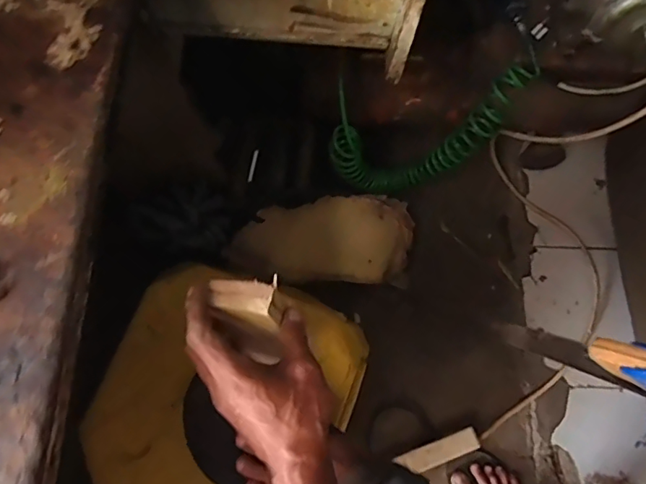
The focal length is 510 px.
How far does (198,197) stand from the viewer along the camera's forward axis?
3.062 feet

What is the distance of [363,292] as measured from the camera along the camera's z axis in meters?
1.03

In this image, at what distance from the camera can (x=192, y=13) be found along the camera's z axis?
0.55 m

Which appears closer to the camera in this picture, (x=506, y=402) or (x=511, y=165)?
(x=506, y=402)

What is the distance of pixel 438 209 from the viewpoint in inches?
43.82

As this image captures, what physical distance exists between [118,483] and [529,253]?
0.91 m

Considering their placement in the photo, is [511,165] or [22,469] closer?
[22,469]

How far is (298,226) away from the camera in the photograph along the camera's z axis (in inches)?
35.71

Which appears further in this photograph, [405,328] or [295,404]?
[405,328]

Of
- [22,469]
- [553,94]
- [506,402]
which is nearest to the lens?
[22,469]

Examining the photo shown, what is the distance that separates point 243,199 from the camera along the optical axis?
96.0 cm

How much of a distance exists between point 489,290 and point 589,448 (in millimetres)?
358

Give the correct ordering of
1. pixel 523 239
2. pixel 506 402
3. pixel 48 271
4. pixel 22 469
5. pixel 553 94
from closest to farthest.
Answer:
pixel 22 469
pixel 48 271
pixel 553 94
pixel 506 402
pixel 523 239

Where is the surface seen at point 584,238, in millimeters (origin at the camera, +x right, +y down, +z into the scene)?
(567, -7, 1104)

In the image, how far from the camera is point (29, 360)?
333 millimetres

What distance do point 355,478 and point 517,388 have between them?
2.177 feet

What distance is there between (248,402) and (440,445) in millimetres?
688

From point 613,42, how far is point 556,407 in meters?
0.69

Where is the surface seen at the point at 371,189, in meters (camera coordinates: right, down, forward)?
(0.101, -0.109, 1.056)

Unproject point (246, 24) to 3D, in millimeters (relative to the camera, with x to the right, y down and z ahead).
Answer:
(-82, -234, 549)

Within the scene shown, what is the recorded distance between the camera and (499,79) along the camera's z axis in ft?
2.93

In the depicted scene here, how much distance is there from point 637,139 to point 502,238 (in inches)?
12.82

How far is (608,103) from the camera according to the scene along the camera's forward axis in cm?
95.1
